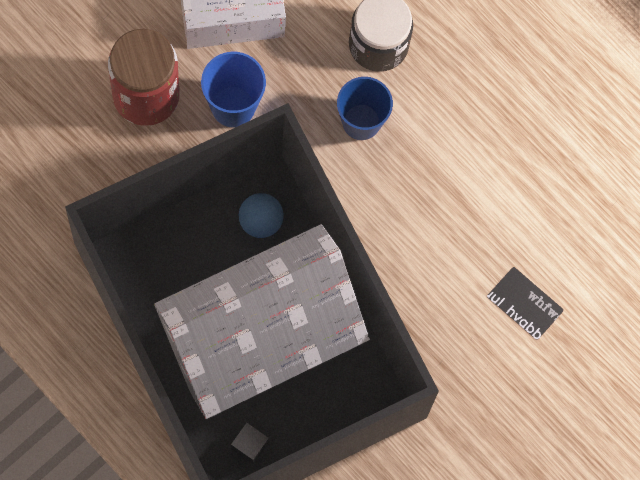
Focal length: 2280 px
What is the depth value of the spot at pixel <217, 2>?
2.92 metres.
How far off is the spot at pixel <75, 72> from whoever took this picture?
2.96 metres.
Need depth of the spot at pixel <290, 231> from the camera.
2.92 metres.
